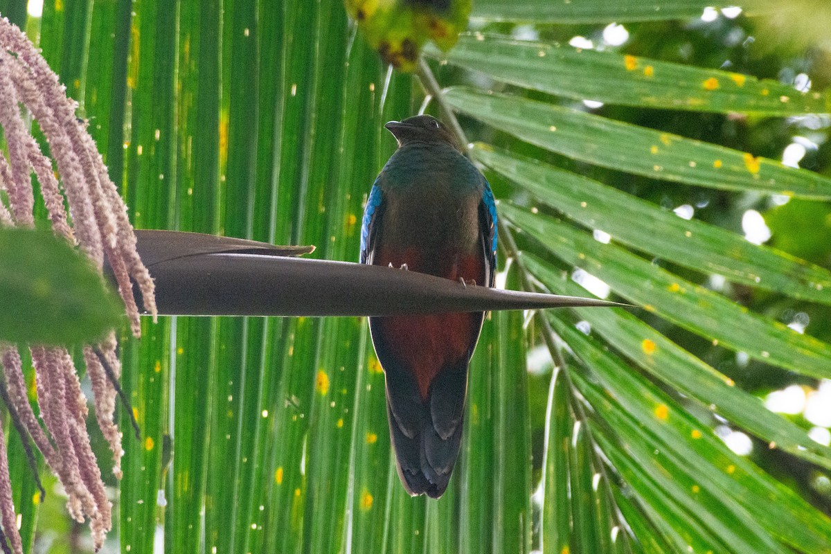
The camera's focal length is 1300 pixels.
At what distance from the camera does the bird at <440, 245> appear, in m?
Close to 1.143 m.
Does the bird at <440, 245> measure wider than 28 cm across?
No.
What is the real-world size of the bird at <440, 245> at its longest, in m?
About 0.330 m.
